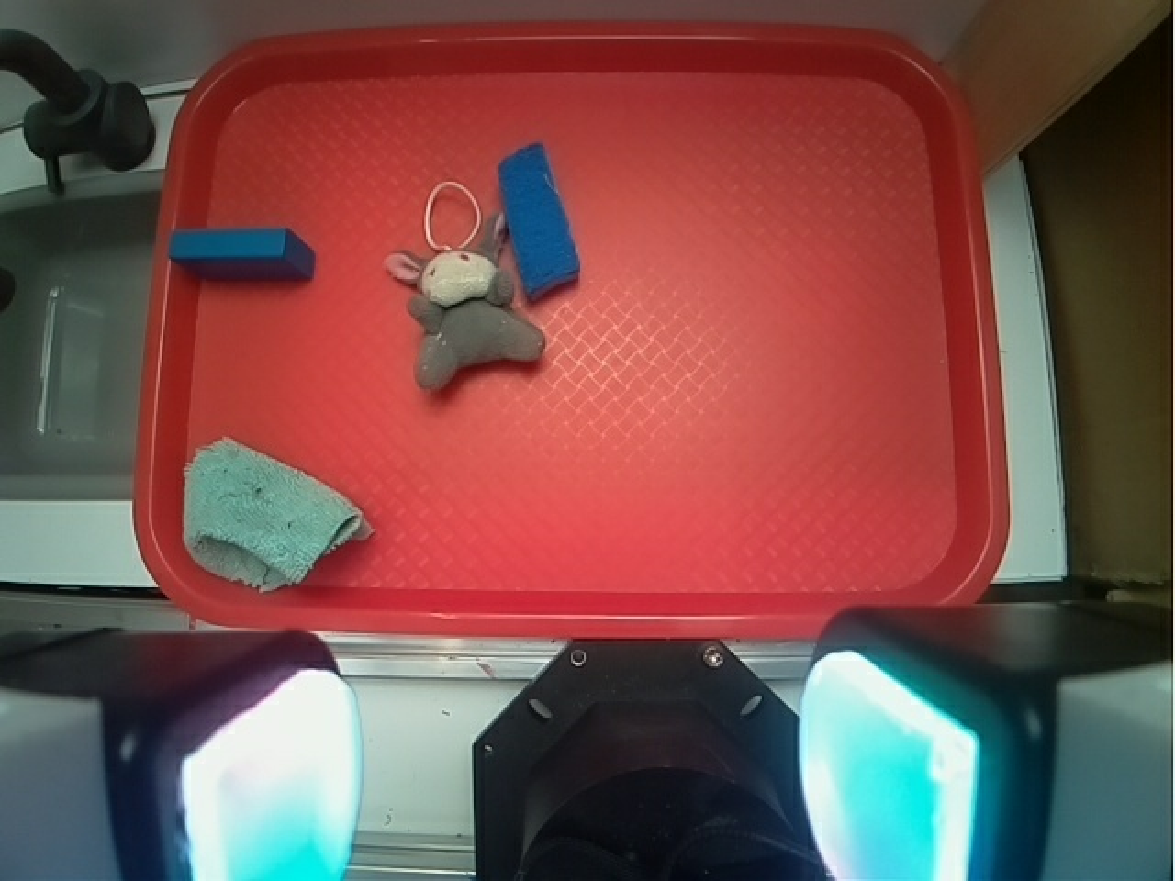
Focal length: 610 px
<question>What would you say the width of the rigid blue block is? Answer in meters.</question>
<answer>About 0.028 m.</answer>
<question>How far from the camera would you say the rigid blue block is? Answer in meters.</question>
<answer>About 0.301 m.</answer>
